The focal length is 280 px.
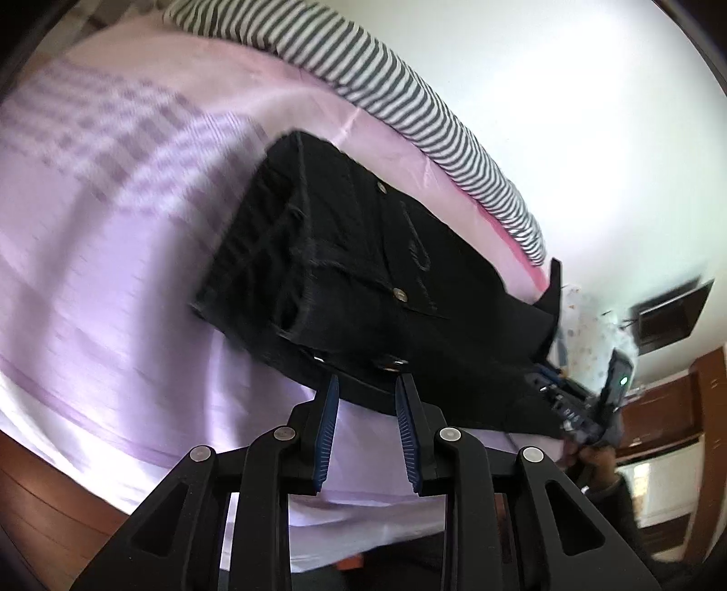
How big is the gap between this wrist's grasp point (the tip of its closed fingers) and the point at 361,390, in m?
0.082

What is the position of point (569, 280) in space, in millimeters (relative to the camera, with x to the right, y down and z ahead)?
(856, -123, 960)

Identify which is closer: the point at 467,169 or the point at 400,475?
the point at 400,475

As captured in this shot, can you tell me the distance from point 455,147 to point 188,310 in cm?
50.0

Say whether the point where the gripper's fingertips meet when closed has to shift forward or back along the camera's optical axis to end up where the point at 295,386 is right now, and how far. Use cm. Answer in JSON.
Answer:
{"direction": "forward", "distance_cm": 5.6}

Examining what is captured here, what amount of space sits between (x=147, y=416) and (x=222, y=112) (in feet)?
0.939

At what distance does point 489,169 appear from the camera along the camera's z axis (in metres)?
0.498

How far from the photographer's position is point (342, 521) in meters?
0.191

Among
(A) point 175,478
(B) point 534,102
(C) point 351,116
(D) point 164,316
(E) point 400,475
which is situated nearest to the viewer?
(A) point 175,478

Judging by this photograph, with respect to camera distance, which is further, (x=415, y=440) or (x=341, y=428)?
(x=341, y=428)

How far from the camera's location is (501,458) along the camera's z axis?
0.209 feet

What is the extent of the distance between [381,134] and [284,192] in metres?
0.270

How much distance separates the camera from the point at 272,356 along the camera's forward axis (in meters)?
0.170

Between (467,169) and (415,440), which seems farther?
(467,169)

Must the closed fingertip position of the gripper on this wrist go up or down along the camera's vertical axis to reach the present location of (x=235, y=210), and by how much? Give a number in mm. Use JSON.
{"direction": "up", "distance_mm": 116}

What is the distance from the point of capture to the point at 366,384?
0.682 ft

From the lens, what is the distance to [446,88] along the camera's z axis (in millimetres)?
460

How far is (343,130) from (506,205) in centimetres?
42.2

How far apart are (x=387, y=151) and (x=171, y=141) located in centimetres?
31.3

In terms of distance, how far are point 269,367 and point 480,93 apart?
0.672 m

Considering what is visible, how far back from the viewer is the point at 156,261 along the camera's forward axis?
151mm

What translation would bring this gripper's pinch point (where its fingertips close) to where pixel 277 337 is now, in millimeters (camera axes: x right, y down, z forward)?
(-56, -17, 43)

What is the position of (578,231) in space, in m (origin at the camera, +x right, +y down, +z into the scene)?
(0.727, -0.268, 0.736)

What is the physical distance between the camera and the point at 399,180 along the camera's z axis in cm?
37.7

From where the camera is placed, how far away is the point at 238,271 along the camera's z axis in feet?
0.547

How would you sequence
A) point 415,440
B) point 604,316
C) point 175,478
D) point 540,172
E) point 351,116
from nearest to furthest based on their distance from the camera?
point 175,478 → point 415,440 → point 351,116 → point 540,172 → point 604,316

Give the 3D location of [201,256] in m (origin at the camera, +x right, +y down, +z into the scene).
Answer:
(-0.118, -0.039, 0.175)
